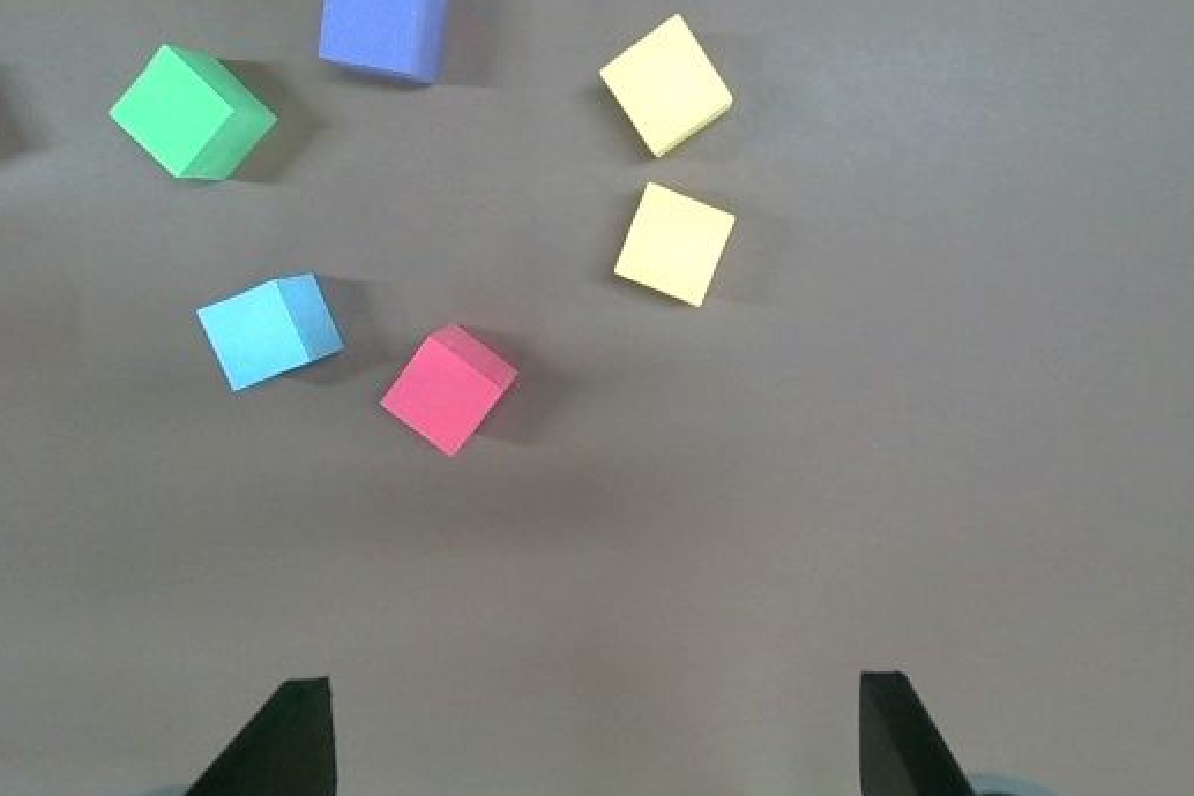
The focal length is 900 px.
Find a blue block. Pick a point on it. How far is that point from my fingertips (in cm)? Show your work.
Where the fingertips would meet: at (597, 691), depth: about 16.4 cm
Blue block: at (382, 14), depth: about 55.5 cm
Forward = object depth - fingertip depth = 55.5 - 16.4 = 39.1 cm
Right of the fingertips: about -16.1 cm
Down from the fingertips: about -27.9 cm
Total distance = sqrt(forward^2 + right^2 + down^2) = sqrt(39.1^2 + (-16.1)^2 + (-27.9)^2) = 50.7 cm
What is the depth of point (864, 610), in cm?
67.2
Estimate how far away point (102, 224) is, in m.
0.645
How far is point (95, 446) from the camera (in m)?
0.674
